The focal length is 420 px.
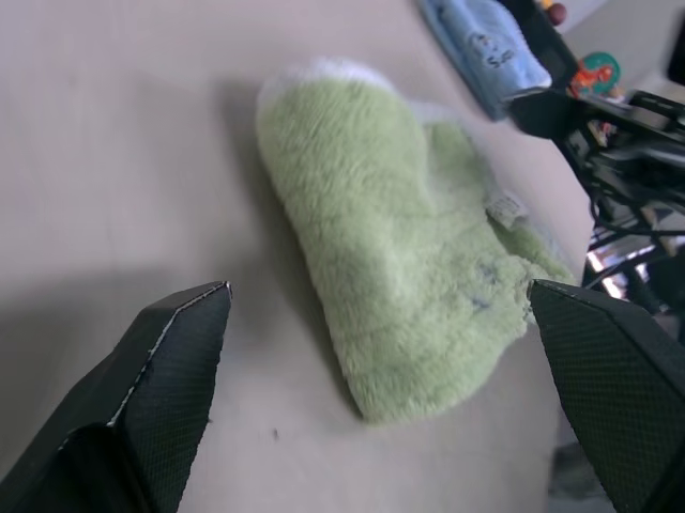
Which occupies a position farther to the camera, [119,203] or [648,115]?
[648,115]

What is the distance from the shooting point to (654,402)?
0.201 feet

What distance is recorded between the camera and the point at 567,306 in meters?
0.09

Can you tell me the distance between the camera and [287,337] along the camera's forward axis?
0.411ft

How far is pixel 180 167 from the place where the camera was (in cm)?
12.7

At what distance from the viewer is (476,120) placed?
1.317 ft

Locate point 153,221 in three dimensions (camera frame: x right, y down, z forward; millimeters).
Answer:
(-51, -10, 113)

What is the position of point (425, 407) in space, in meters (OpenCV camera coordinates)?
(0.026, 0.047, 0.135)

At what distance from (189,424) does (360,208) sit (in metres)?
0.08

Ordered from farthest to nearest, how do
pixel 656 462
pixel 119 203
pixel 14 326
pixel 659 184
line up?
pixel 659 184, pixel 119 203, pixel 14 326, pixel 656 462

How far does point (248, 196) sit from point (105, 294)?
5.6 cm

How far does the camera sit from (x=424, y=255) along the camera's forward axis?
157mm

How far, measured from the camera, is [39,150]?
0.10 m

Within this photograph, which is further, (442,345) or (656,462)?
(442,345)

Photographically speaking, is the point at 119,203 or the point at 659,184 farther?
the point at 659,184

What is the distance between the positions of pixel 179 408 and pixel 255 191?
84 mm

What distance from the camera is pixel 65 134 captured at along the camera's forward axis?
0.11 metres

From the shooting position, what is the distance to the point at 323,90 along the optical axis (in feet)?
0.45

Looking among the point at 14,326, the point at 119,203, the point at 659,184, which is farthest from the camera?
the point at 659,184

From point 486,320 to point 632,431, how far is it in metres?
0.10

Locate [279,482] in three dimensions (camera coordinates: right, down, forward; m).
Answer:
(-0.016, 0.057, 0.108)

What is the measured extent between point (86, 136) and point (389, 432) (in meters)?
0.13

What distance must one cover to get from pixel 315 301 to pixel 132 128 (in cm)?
7.6
